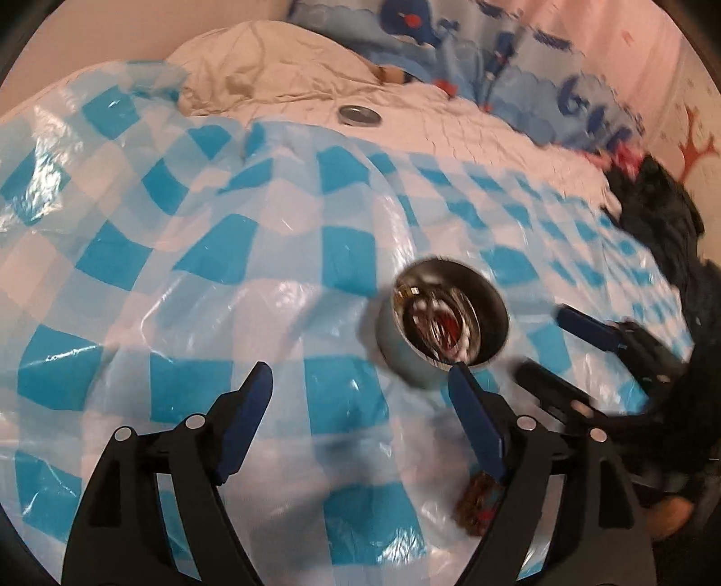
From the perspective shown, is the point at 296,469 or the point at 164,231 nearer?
the point at 296,469

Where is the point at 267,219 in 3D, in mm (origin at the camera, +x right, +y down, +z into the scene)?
(-71, -57, 203)

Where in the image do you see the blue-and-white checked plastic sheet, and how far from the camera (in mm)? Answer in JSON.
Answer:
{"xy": [180, 253], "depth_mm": 171}

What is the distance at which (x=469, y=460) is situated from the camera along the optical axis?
163 mm

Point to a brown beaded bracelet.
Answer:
(476,507)

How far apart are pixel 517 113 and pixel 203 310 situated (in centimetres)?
112.2

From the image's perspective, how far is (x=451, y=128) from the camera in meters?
0.603

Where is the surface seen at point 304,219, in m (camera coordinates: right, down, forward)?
(-0.044, -0.060, 0.217)

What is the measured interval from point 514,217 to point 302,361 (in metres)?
0.357

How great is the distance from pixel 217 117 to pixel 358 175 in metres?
0.250

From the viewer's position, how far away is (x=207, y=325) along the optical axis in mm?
154

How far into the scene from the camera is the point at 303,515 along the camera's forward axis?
0.384ft

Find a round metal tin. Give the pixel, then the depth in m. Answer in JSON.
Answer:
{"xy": [444, 331], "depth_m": 0.212}

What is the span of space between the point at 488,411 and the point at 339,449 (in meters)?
0.108

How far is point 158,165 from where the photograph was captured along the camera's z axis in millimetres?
211

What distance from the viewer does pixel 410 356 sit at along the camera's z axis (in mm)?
178

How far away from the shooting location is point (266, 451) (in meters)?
0.142

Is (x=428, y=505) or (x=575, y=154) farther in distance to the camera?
(x=575, y=154)

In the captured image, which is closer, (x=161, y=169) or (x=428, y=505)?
(x=428, y=505)

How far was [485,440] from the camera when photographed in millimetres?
74
